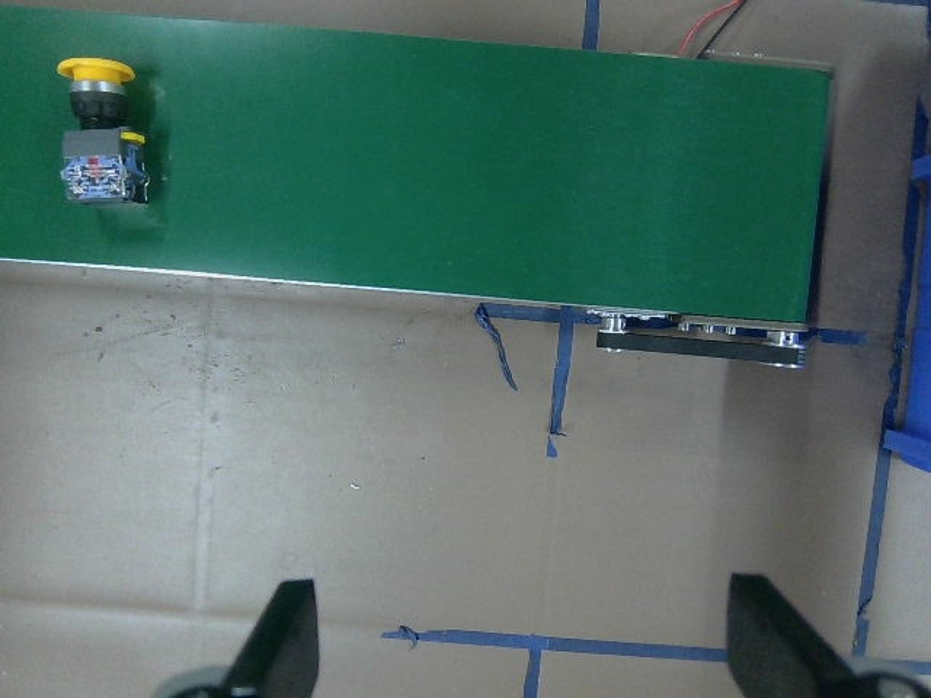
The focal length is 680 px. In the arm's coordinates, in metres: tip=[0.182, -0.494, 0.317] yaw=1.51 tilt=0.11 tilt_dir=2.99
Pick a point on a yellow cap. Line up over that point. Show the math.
Yellow cap: pixel (79, 69)
Spot straight below the gripper: (483, 430)
Offset right in the image ≈ -0.227 m
Offset up in the image ≈ 0.221 m
Image right, in the arm's axes = (cos(yaw), sin(yaw)) = (cos(1.51), sin(1.51)) = (0.061, 0.998)
Image up, in the arm's axes = (-sin(yaw), cos(yaw)) = (-0.998, 0.061)
Move = offset right × image right + offset up × image up = -0.227 × (0.061, 0.998) + 0.221 × (-0.998, 0.061) = (-0.234, -0.213) m
Target = tip + move = (0.182, -0.494) + (-0.234, -0.213) = (-0.052, -0.707) m
Distance to move = √((-0.234)² + (-0.213)²) = 0.316 m
Lined up before moving (within 0.02 m)? 0.316 ≥ 0.02, so no
